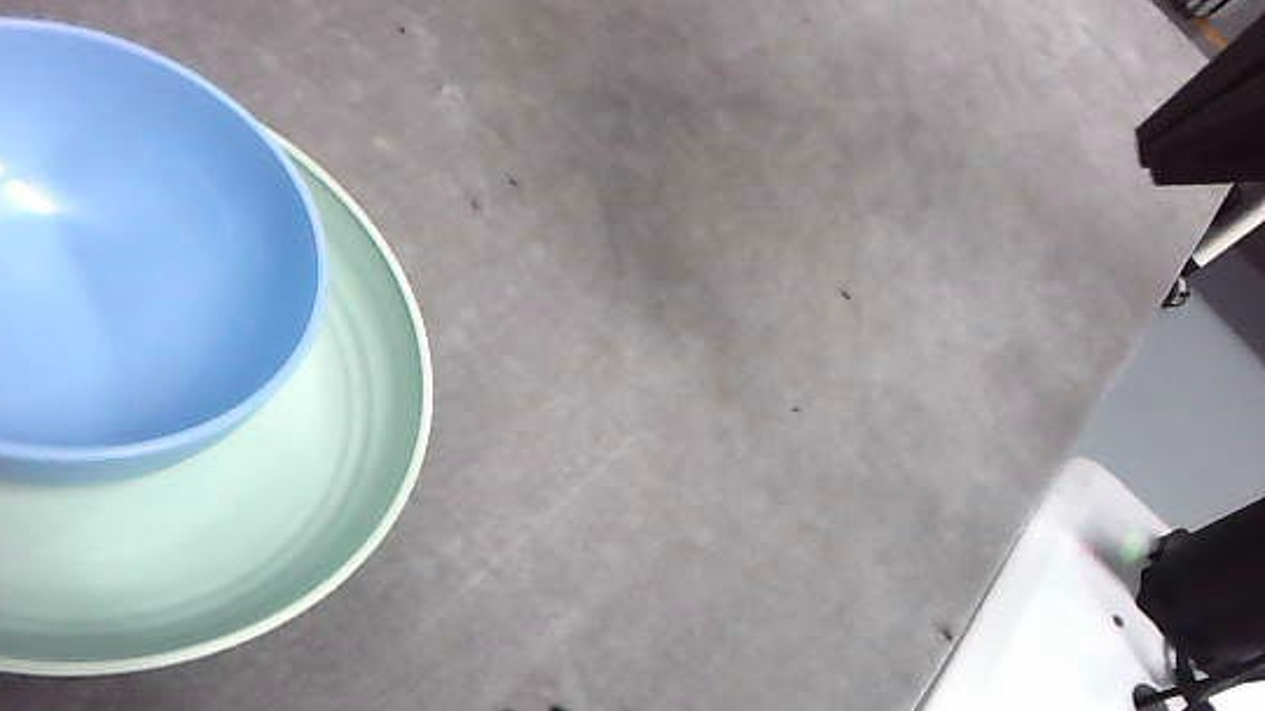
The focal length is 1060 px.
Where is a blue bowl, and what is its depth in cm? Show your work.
Position in the image: (52, 251)
Opposite edges: (47, 22), (47, 480)
Size in pixels = 480 - 22 = 458 px
True size: about 12.3 cm
Distance from the camera = focal length * true size / size in pixels = 1060 * 12.3 / 458 = 28.5 cm
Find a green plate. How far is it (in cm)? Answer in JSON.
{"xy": [167, 567], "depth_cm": 28.5}
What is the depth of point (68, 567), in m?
0.275
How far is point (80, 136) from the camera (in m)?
0.298
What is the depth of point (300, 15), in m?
0.416
